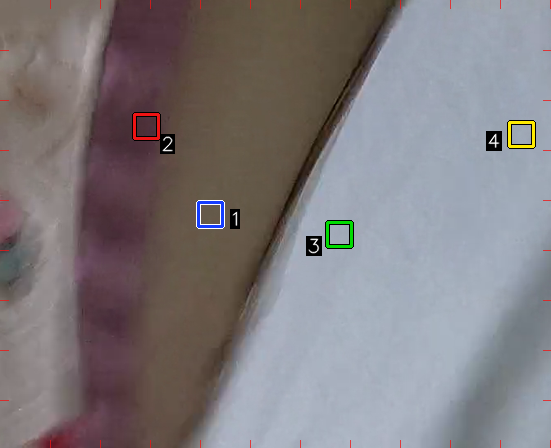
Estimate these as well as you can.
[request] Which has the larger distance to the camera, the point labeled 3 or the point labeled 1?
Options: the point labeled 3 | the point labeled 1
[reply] the point labeled 1
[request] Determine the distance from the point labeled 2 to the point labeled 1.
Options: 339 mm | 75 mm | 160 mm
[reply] 75 mm
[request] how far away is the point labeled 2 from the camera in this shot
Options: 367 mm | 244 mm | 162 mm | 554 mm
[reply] 367 mm
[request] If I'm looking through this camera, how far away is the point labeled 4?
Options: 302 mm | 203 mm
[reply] 203 mm
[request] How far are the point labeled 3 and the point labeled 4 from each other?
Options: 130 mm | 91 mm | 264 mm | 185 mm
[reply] 130 mm
